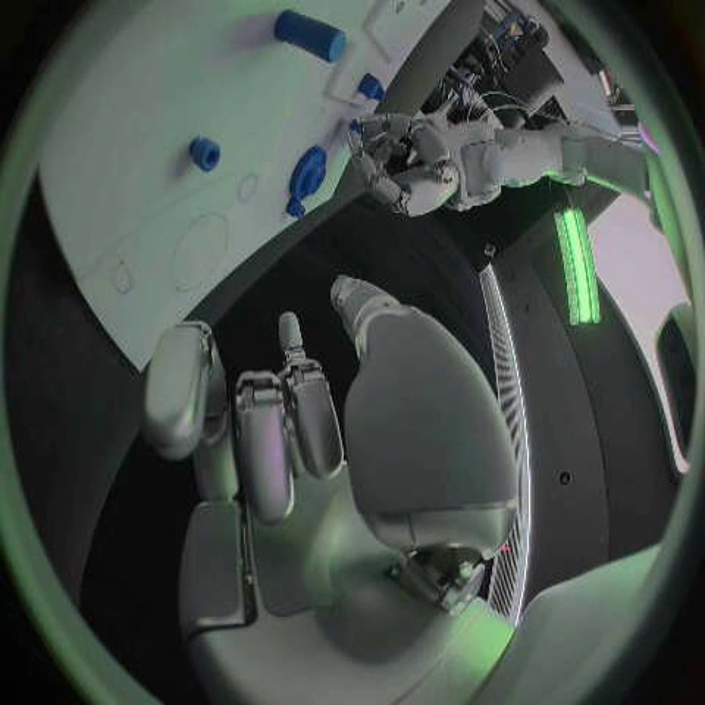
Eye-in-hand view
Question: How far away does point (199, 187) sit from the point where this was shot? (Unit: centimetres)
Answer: 9.2

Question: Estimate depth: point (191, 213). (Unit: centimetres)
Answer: 10.1

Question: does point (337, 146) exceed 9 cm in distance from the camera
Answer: yes

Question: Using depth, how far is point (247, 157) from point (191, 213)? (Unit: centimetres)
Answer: 5.6

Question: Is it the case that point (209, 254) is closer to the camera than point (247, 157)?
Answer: no

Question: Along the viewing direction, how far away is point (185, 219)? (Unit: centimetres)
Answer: 9.9

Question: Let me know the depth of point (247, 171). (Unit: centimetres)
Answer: 12.5

